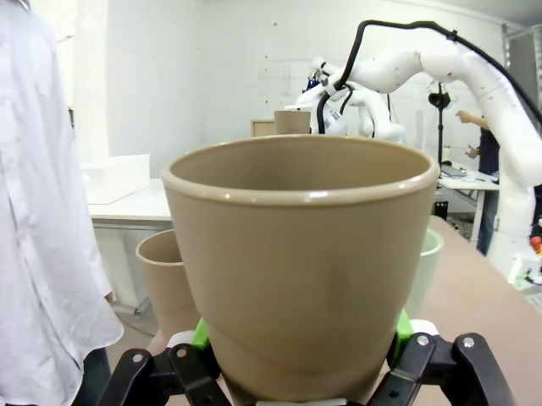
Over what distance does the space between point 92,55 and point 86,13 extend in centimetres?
30.4

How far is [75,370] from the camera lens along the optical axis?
1.232 feet

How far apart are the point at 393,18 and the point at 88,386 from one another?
390.8 centimetres

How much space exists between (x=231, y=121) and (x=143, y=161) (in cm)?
224.3

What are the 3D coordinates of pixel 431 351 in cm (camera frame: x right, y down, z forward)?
(5.1, 4.6, 8.2)

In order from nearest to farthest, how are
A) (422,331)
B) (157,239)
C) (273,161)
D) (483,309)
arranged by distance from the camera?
(422,331)
(273,161)
(157,239)
(483,309)

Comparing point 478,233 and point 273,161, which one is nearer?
point 273,161

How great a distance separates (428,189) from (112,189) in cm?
122.2

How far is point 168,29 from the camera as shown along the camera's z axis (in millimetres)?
2217

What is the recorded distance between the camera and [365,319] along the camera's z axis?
0.070 metres

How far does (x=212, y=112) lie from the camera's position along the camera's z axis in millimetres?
3347

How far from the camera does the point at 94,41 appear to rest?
4.741 feet

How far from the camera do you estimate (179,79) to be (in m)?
2.563

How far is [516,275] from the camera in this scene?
24.36 inches

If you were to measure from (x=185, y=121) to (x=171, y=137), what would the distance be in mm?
357

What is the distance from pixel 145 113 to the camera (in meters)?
2.039

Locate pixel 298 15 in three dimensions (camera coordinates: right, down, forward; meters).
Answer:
(0.305, -2.145, 2.956)

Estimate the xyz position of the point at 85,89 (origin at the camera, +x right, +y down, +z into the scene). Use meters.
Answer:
(-1.139, -0.728, 1.544)

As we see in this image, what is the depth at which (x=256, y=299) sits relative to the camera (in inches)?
2.59

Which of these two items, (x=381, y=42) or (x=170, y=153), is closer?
(x=170, y=153)

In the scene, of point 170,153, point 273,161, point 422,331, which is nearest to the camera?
point 422,331

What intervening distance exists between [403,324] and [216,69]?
3.540m

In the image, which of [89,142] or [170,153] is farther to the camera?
[170,153]
